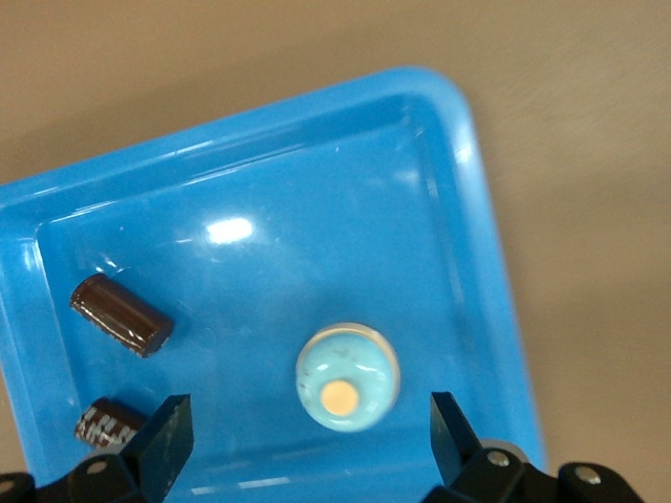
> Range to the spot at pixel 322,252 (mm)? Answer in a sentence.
In camera coordinates, the spot at pixel 322,252 has a depth of 262 mm.
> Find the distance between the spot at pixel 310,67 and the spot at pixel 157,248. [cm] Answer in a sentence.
The straight-line distance between the spot at pixel 310,67 and the spot at pixel 157,248 is 15.9 cm.
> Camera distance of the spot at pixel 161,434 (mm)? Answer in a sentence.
From the lens, the spot at pixel 161,434 is about 123 mm away.
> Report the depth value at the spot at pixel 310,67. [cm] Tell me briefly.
The depth of the spot at pixel 310,67 is 25.8 cm.
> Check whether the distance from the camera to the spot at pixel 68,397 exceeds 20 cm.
Yes.
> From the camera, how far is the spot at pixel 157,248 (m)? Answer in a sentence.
The camera is separated from the spot at pixel 157,248 by 0.280 m.
